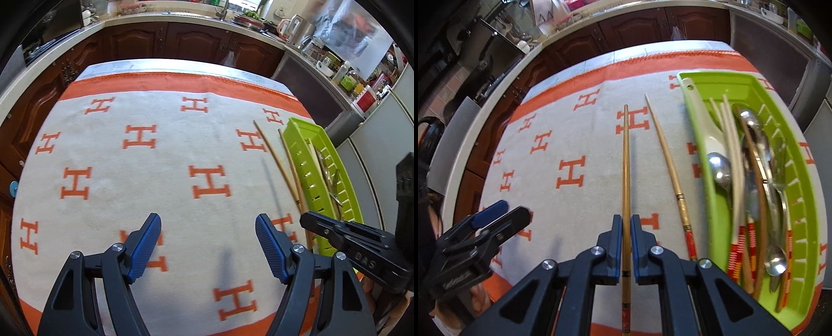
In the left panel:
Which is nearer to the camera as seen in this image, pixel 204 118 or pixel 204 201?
pixel 204 201

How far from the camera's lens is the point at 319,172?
0.19 meters

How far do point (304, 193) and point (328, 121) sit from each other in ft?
1.95

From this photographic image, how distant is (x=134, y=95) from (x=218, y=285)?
31.3cm

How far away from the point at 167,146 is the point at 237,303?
0.21 metres

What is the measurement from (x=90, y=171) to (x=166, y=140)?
112 mm

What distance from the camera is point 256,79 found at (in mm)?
409

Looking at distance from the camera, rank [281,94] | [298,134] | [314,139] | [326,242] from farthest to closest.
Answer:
1. [281,94]
2. [314,139]
3. [298,134]
4. [326,242]

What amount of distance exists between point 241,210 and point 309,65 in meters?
0.87

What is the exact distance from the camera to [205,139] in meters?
0.23

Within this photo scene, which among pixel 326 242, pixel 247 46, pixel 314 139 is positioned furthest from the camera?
pixel 247 46

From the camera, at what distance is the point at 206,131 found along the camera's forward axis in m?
0.23

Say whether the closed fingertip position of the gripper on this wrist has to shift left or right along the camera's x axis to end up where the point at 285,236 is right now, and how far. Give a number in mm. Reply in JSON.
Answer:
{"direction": "right", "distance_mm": 49}

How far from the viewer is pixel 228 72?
1.252ft

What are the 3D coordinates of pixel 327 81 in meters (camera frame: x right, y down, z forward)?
(0.566, -0.443, 0.480)

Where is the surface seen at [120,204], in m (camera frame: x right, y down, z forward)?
(-0.095, 0.031, 0.155)

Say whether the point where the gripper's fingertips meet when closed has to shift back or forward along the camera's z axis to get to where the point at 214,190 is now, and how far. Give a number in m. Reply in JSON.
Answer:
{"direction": "forward", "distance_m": 0.061}

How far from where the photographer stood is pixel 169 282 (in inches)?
5.09

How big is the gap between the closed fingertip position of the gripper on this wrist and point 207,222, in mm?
43

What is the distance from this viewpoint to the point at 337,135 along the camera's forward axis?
0.54m

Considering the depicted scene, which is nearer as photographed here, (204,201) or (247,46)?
(204,201)

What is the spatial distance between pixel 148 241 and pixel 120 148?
0.15 m

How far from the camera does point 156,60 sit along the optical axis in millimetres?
338

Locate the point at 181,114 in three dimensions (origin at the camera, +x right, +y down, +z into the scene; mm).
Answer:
(-40, -98, 241)

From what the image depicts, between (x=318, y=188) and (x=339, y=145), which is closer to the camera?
(x=318, y=188)

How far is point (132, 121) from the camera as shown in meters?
0.21

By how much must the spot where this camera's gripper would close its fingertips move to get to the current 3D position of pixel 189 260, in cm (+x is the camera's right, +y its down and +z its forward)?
(-1.7, 5.2, 1.5)
